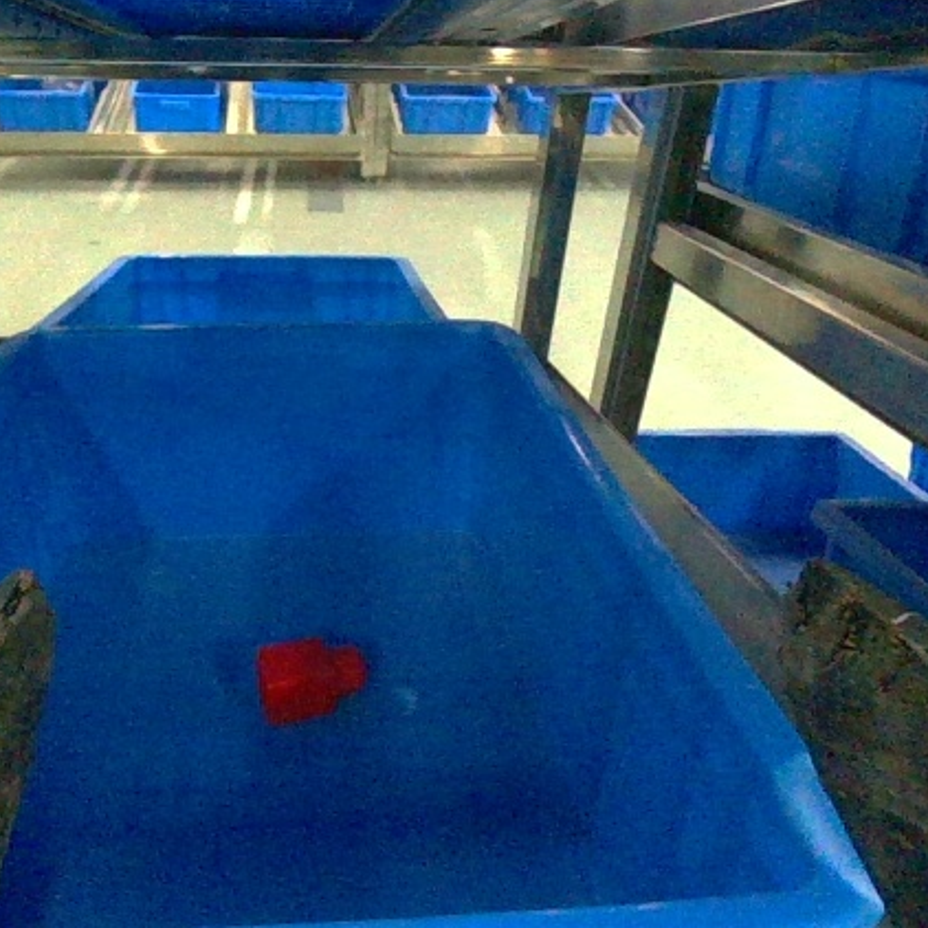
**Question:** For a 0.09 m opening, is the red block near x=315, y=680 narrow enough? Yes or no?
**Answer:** Yes

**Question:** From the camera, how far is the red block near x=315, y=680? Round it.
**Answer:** 49 cm, roughly.

